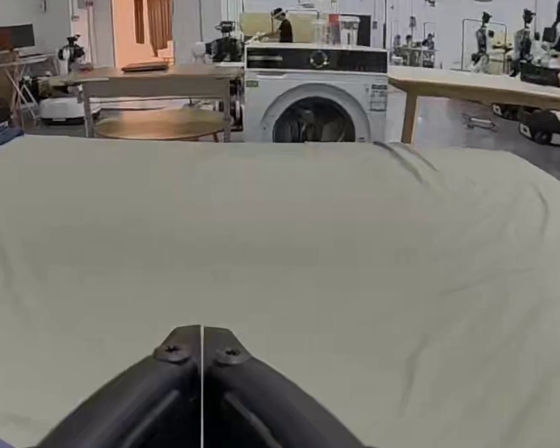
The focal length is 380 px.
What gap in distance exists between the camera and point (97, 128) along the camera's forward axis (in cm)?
181.0

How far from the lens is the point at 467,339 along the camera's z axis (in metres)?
0.413

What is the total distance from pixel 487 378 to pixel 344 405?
16.2 cm

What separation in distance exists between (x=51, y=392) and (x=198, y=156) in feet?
2.500

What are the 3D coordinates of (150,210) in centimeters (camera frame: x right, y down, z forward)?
(-23.4, -2.1, 66.3)

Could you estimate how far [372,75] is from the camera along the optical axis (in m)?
1.409

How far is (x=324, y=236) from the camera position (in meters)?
0.618

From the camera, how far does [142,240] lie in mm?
568

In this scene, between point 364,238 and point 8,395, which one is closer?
point 8,395

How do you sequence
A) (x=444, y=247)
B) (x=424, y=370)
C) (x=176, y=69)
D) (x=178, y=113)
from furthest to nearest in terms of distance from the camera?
(x=178, y=113) > (x=176, y=69) > (x=444, y=247) > (x=424, y=370)

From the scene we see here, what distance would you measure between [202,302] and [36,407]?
229 millimetres

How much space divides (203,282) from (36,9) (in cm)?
655.1

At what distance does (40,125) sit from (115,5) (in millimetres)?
3332

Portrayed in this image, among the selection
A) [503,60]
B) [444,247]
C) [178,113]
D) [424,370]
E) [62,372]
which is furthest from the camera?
[503,60]

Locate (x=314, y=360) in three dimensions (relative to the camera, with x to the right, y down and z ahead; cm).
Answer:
(3.9, 14.3, 38.6)

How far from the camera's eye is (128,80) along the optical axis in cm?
148.1

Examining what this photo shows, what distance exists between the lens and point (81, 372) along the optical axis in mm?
329

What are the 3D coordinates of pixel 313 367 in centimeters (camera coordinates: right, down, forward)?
(3.8, 14.7, 37.7)

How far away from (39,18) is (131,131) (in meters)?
5.096

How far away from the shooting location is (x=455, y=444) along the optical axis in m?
0.292

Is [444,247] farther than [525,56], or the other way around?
[525,56]

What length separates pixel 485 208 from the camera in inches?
28.74

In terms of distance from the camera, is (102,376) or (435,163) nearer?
(102,376)
